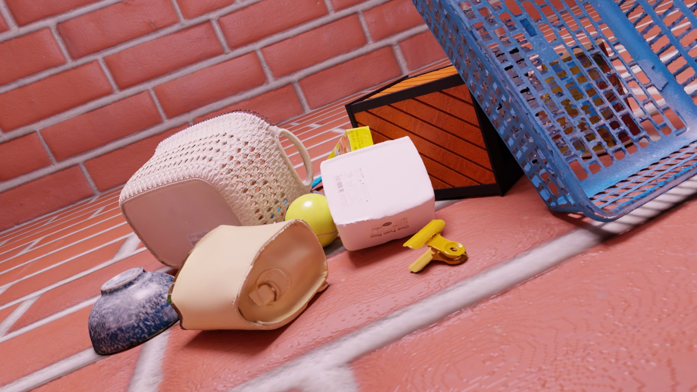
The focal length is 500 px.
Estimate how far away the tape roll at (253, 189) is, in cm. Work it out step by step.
Opposite edges: (257, 161), (257, 224)
Actual size ≈ 10.7 cm
Size in the image = 224 - 161 = 63 px
Depth = focal length · actual size / size in the image = 500 · 10.7 / 63 = 84.9 cm
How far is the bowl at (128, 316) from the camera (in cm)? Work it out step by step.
Opposite edges: (88, 318), (179, 318)
Actual size ≈ 10.1 cm
Size in the image = 179 - 88 = 91 px
Depth = focal length · actual size / size in the image = 500 · 10.1 / 91 = 55.5 cm
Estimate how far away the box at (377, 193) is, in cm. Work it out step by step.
Opposite edges: (329, 209), (429, 178)
Actual size ≈ 11.5 cm
Size in the image = √((429 - 329)² + (209 - 178)²) = 105 px
Depth = focal length · actual size / size in the image = 500 · 11.5 / 105 = 54.8 cm
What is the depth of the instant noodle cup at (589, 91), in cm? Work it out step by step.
Opposite edges: (563, 52), (603, 153)
Actual size ≈ 12.5 cm
Size in the image = √((603 - 563)² + (153 - 52)²) = 109 px
Depth = focal length · actual size / size in the image = 500 · 12.5 / 109 = 57.3 cm
